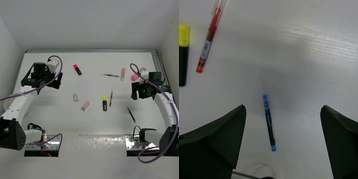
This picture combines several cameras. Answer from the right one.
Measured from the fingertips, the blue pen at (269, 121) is 5.6 in away.
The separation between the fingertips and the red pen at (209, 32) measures 7.5 in.
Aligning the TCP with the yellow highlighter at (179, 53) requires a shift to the left.
